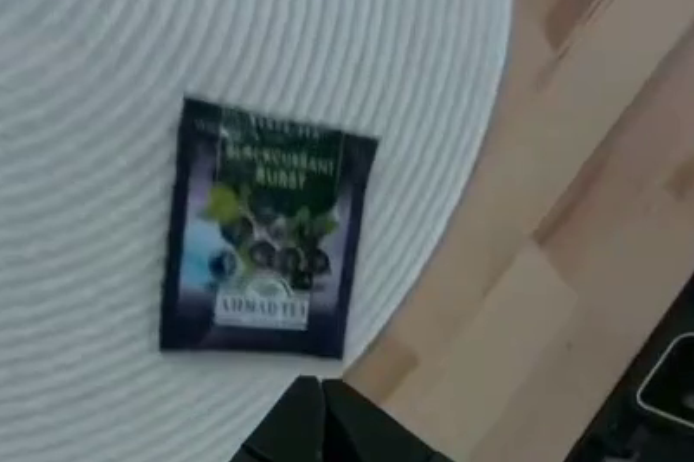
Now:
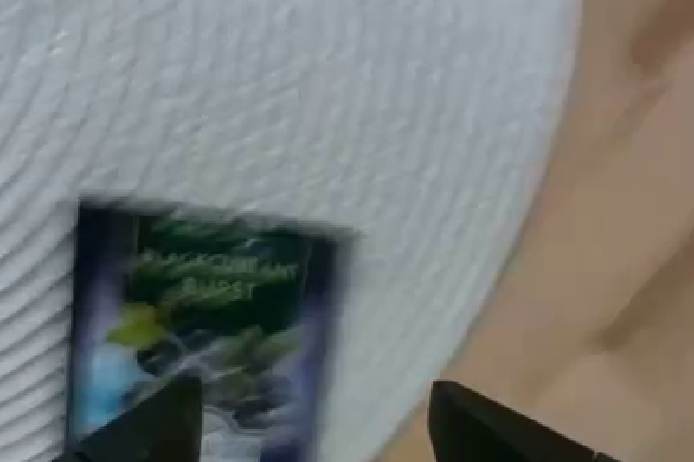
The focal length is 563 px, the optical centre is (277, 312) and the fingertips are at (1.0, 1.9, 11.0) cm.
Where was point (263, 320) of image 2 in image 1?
[310, 205]
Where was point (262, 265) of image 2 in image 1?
[310, 161]
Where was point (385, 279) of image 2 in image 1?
[392, 177]
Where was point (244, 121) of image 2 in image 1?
[298, 50]
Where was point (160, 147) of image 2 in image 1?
[240, 65]
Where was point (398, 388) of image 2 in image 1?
[402, 266]
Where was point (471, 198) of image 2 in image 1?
[448, 120]
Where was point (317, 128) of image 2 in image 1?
[347, 59]
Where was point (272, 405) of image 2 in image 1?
[316, 273]
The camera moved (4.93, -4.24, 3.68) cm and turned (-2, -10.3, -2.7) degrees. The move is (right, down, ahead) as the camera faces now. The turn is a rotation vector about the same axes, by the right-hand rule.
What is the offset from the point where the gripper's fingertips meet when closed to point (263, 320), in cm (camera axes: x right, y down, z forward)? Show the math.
In image 1: (310, 205)
Lens distortion: small
Without the rotation = (310, 205) rotated by (2, 10.3, 2.7) degrees = (420, 185)
Shift in x = 420 - 263 = 157 px
Pixels from centre = 420 - 277 = 143 px
Depth = (focal length * move right - pixels from centre * move ahead) / shift = (563 * 4.93 - 143 * 3.68) / 157 = (2775.59 - 526.24) / 157 = 2249.35 / 157 = 14.3 cm
Right of the camera = (x - centre x) * depth / focal length = (263 - 277) * 14.3 / 563 = -0.4 cm
Down from the camera = (y - centre y) * depth / focal length = (320 - 312) * 14.3 / 563 = 0.2 cm
Offset = (right, down, depth) - fingertips = (-0.4, 0.2, 14.3) - (1.0, 1.9, 11.0) = (-1.4, -1.7, 3.3) cm
Between the fingers? no
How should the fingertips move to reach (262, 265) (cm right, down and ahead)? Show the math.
In image 1: (310, 161)
Lens distortion: small
Without the rotation = (310, 161) rotated by (2, 10.3, 2.7) degrees = (423, 139)
Shift in x = 423 - 262 = 161 px
Pixels from centre = 423 - 277 = 146 px
Depth = (focal length * move right - pixels from centre * move ahead) / shift = (563 * 4.93 - 146 * 3.68) / 161 = (2775.59 - 537.28) / 161 = 2238.31 / 161 = 13.9 cm
Right of the camera = (x - centre x) * depth / focal length = (262 - 277) * 13.9 / 563 = -0.4 cm
Down from the camera = (y - centre y) * depth / focal length = (265 - 312) * 13.9 / 563 = -1.2 cm
Offset = (right, down, depth) - fingertips = (-0.4, -1.2, 13.9) - (1.0, 1.9, 11.0) = (-1.4, -3.1, 2.9) cm
Between the fingers? no
